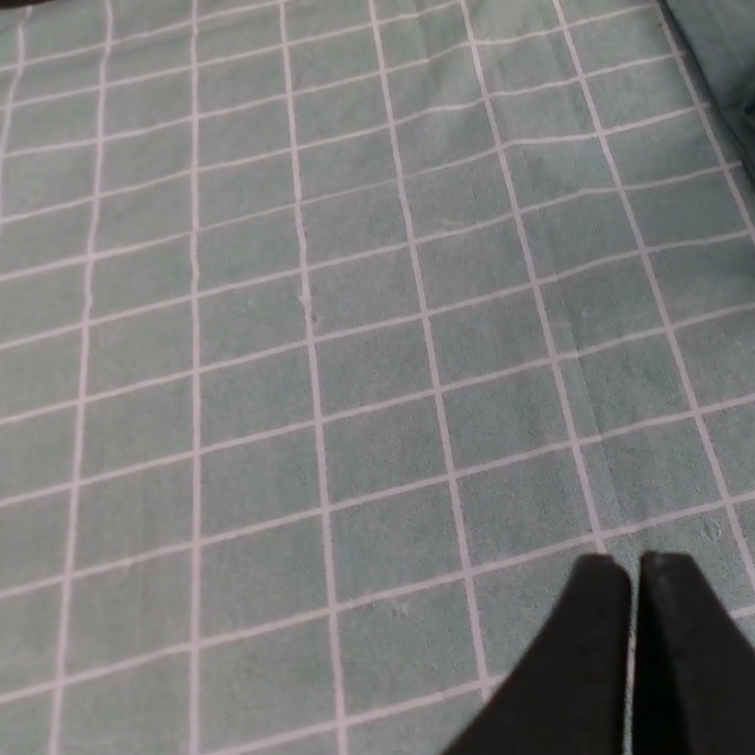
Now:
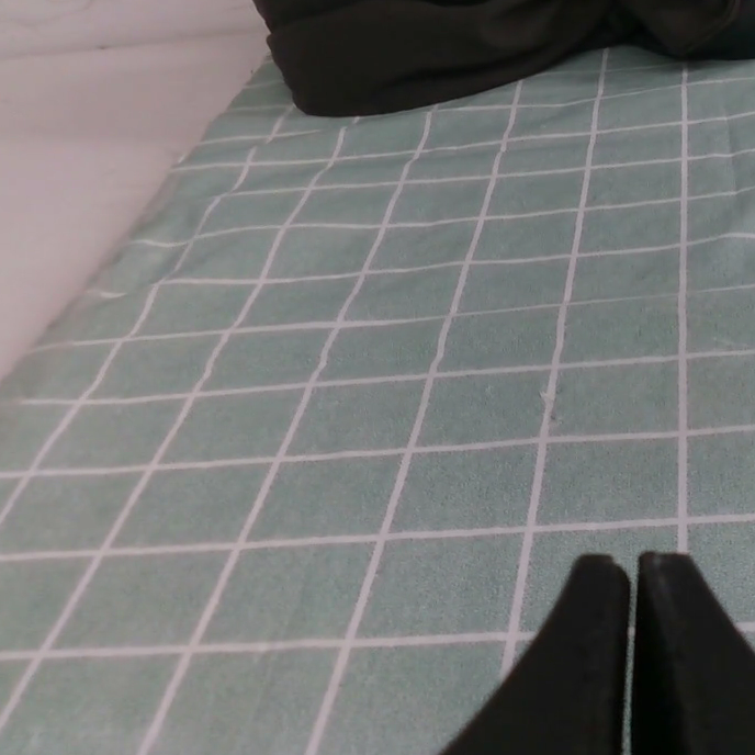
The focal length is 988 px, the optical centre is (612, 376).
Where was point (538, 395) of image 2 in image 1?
[296, 299]
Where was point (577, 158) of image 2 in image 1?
[272, 34]
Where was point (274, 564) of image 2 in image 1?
[112, 493]
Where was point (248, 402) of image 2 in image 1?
[32, 351]
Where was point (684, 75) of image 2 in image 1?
out of view
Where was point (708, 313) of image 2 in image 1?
[424, 195]
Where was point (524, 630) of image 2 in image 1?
[333, 502]
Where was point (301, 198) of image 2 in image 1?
[4, 119]
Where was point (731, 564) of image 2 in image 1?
[478, 417]
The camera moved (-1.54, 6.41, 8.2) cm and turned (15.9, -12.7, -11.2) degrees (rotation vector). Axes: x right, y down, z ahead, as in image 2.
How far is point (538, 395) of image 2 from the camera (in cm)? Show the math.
In image 1: (296, 299)
Lens distortion: small
Corrected for the turn = (296, 299) rotated by (-15.9, 12.7, 11.2) degrees = (517, 535)
Disparity in y = 535 − 395 = 140 px
Pixels from centre = 535 − 376 = 159 px
Depth = (focal length × move down − pixels from centre × move ahead) / disparity = (988 × 6.41 − 159 × 8.2) / 140 = (6333.08 − 1303.8) / 140 = 5029.28 / 140 = 35.9 cm
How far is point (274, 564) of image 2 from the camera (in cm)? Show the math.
In image 1: (112, 493)
Lens distortion: small
Corrected for the turn = (112, 493) rotated by (-15.9, 12.7, 11.2) degrees = (304, 685)
Disparity in y = 685 − 564 = 121 px
Pixels from centre = 685 − 376 = 309 px
Depth = (focal length × move down − pixels from centre × move ahead) / disparity = (988 × 6.41 − 309 × 8.2) / 121 = (6333.08 − 2533.8) / 121 = 3799.28 / 121 = 31.4 cm
